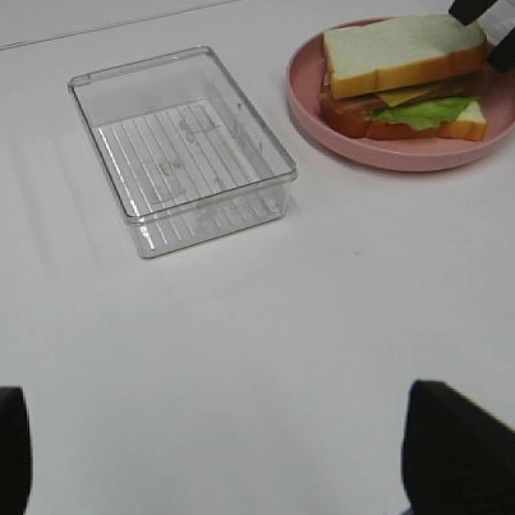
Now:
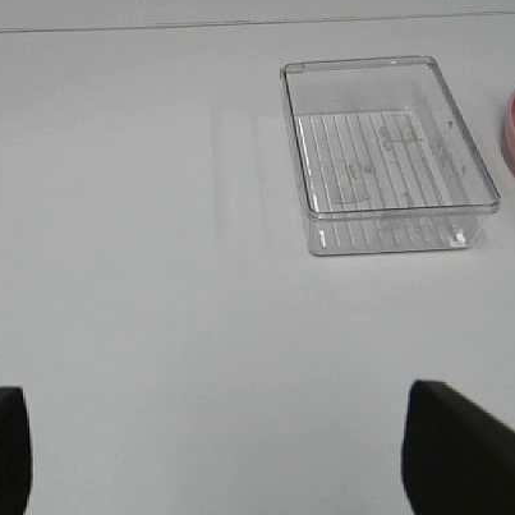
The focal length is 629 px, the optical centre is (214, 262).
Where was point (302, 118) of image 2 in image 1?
[102, 128]
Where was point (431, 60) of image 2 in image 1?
[208, 50]
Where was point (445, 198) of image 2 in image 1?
[252, 175]
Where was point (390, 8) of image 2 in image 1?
[161, 6]
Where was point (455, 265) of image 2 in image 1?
[275, 234]
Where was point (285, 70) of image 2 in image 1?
[72, 85]
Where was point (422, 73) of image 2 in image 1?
[204, 63]
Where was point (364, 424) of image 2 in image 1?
[229, 406]
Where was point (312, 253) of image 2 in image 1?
[142, 257]
